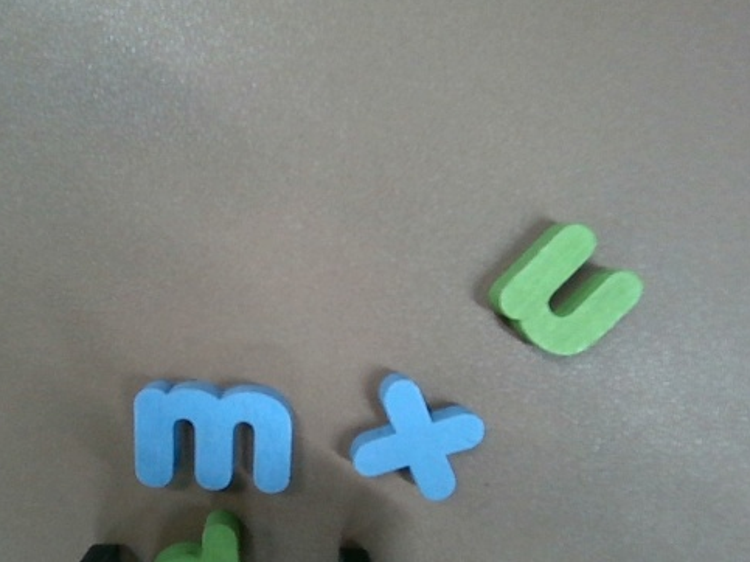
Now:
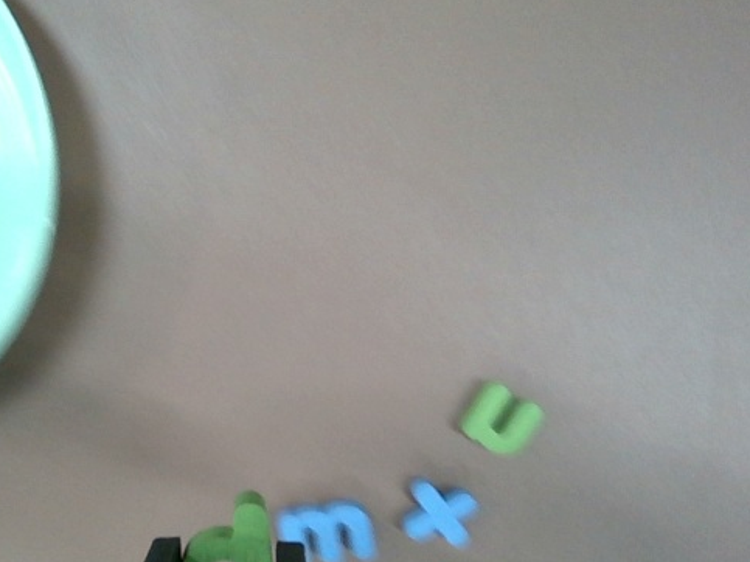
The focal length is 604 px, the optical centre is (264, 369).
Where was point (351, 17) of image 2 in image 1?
out of view
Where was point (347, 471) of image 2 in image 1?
[275, 336]
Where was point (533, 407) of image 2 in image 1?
[627, 279]
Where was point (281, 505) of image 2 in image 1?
[152, 376]
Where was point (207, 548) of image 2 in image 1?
moved
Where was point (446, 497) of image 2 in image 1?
[435, 415]
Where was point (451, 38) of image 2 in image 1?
out of view
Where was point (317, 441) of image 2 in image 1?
[234, 271]
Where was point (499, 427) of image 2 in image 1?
[561, 305]
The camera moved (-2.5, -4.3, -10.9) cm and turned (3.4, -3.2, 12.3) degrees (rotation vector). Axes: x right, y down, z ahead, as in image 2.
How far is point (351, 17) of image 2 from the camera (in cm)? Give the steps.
In image 1: out of view, so can't triangulate
Depth by eye ~ 22.2 cm
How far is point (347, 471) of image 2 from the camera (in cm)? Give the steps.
In image 1: (275, 336)
Lens distortion: small
Corrected for the turn = (275, 336) rotated by (-3.4, 3.2, -12.3) degrees = (305, 366)
Disparity in y = 366 - 471 = -105 px
Pixels from centre = 366 - 369 = -3 px
Depth = (focal length * move down - pixels from centre * move ahead) / disparity = (604 * (-4.3) - (-3) * (-10.9)) / (-105) = (-2597.2 - 32.7) / (-105) = -2629.9 / (-105) = 25.0 cm
